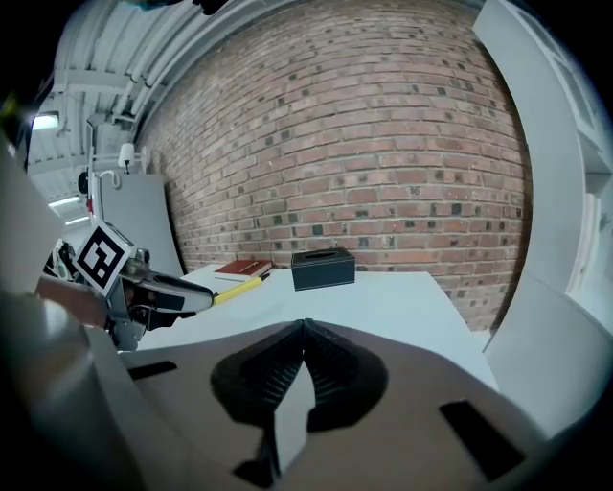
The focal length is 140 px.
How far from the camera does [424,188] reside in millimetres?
392

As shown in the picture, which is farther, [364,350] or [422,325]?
[422,325]

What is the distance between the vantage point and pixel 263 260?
700 mm

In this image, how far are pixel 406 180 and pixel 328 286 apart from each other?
44.5 centimetres

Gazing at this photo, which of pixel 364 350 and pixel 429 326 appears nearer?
pixel 364 350

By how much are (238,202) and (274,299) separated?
0.504 meters

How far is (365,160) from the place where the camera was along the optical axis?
17.24 inches

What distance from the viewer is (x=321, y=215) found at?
0.546 m

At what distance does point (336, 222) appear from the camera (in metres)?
0.535

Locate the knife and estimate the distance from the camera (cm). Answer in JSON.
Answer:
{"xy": [238, 287], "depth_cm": 21.6}

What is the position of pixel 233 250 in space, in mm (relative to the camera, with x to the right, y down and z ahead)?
(-410, 24, 763)

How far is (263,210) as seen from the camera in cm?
62.7

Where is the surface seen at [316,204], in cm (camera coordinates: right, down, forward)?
(4.0, -16.0, 54.1)

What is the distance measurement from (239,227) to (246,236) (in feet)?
0.194

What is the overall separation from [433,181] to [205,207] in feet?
3.643

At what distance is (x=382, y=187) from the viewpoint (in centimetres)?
44.4

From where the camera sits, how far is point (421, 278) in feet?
1.324

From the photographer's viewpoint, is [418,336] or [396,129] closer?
[418,336]
